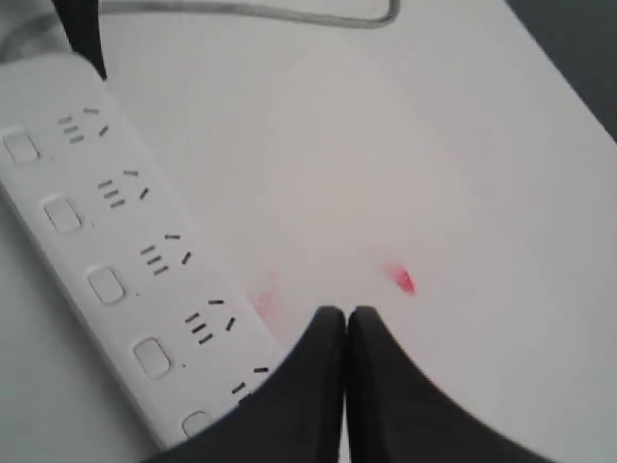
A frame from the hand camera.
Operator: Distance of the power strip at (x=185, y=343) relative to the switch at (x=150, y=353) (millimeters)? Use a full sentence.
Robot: Measured point to point, the switch at (x=150, y=353) and the power strip at (x=185, y=343) are 17 millimeters apart.
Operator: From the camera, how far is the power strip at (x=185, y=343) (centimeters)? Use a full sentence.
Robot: The power strip at (x=185, y=343) has a depth from the camera of 26.2 centimeters.
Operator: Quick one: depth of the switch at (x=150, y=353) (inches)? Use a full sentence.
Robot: The depth of the switch at (x=150, y=353) is 10.0 inches.
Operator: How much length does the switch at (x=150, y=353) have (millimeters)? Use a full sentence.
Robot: The length of the switch at (x=150, y=353) is about 18 millimeters.
